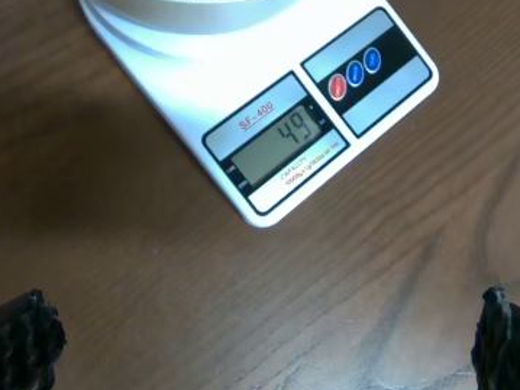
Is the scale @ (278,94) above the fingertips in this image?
Yes.

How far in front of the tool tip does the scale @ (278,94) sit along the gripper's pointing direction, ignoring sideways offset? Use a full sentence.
Moving straight along its axis, the tool tip reaches the level of the scale @ (278,94) after 188 millimetres.

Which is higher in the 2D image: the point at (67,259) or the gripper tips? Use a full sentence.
In the 2D image, the point at (67,259) appears higher than the gripper tips.

